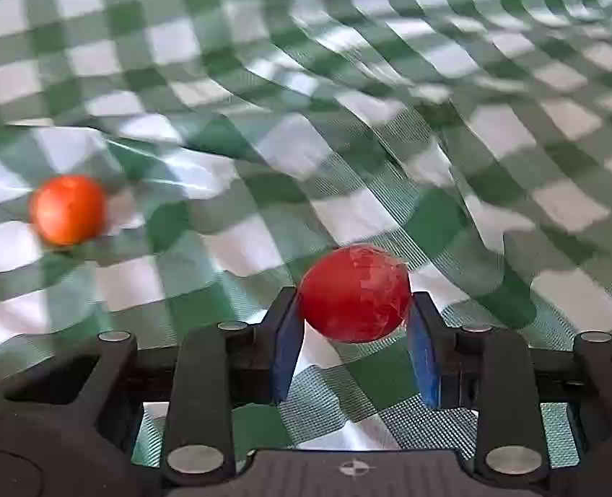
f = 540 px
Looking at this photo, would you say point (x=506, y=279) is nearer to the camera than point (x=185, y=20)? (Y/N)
Y
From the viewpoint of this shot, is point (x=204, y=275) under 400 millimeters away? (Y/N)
Y
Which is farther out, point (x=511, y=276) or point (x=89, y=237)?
point (x=89, y=237)
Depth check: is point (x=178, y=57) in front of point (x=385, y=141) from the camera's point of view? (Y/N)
N
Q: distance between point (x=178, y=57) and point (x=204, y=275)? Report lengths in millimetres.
about 211 millimeters
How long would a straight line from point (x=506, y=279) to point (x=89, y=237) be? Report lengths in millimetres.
about 194 millimeters
